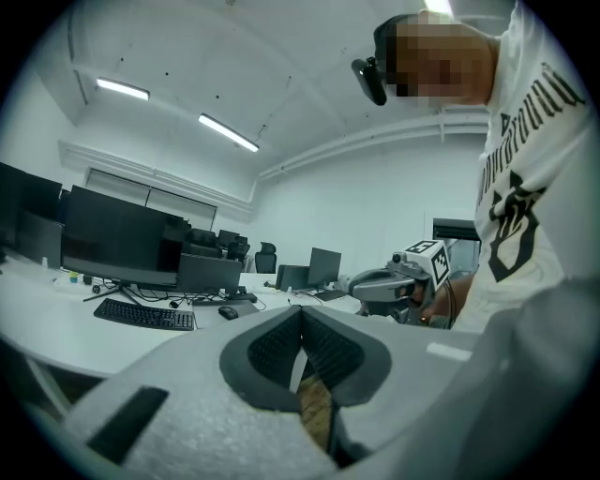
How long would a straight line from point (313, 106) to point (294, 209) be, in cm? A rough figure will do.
Approximately 195 cm
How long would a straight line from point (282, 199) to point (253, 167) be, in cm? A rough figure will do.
Approximately 151 cm
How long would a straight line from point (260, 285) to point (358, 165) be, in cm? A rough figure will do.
Approximately 227 cm
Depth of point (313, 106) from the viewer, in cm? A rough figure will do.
Approximately 186 cm
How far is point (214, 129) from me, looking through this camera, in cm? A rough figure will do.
Approximately 247 cm
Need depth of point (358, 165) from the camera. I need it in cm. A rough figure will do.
Approximately 209 cm
